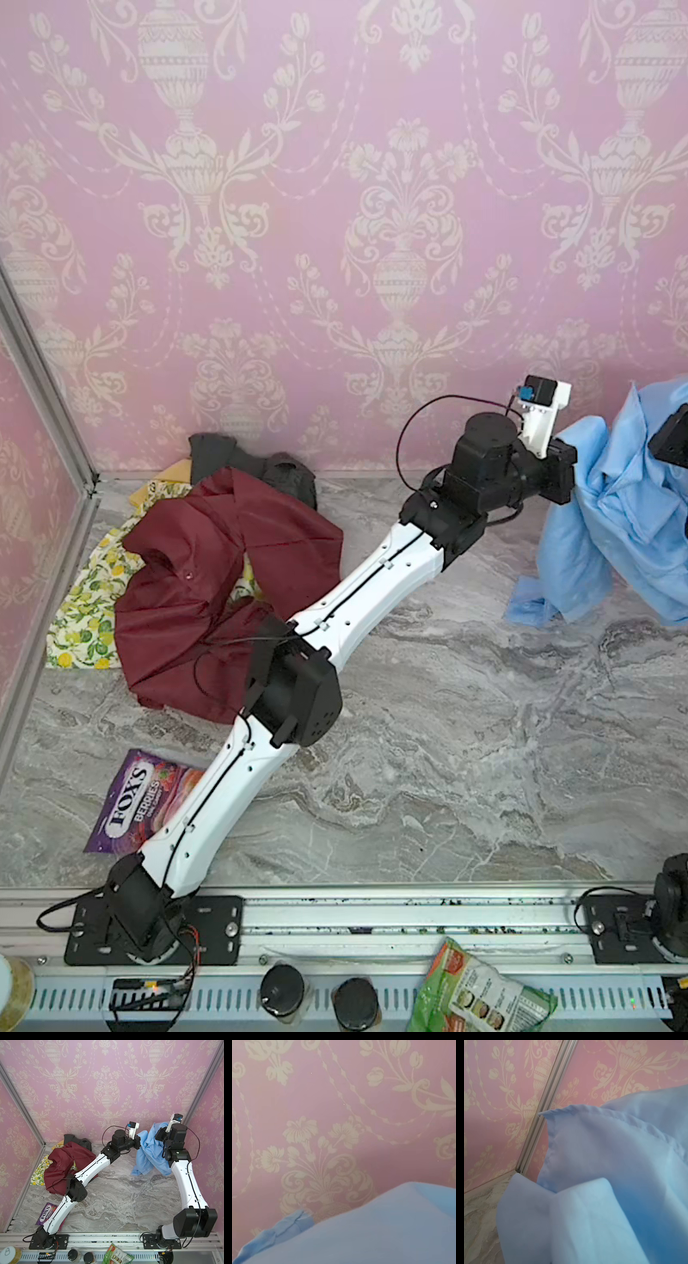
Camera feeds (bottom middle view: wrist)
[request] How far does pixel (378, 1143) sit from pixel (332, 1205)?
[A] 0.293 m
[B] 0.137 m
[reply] B
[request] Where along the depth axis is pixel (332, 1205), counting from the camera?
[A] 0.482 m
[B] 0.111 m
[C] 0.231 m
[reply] A
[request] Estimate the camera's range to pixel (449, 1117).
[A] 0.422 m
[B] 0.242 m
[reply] A
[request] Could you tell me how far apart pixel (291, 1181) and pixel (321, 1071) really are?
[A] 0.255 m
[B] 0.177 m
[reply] B
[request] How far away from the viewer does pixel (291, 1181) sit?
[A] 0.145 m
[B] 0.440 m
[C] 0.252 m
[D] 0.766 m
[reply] B
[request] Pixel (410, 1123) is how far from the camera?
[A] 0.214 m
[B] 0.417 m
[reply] B
